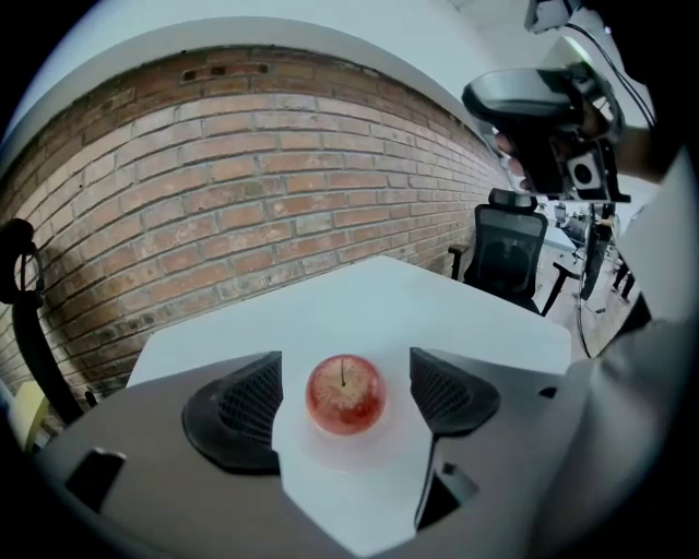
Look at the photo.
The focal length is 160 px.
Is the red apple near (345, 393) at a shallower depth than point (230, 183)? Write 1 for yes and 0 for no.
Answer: 1
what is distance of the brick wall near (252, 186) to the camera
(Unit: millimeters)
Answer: The camera is 327mm from the brick wall near (252, 186).
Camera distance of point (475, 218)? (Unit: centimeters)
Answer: It's 92.5cm away.
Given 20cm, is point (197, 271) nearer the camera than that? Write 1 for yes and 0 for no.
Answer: 0
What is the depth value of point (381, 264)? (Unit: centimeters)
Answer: Point (381, 264) sits about 52.9cm away.
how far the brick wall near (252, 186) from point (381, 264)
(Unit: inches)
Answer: They're about 16.8in apart.
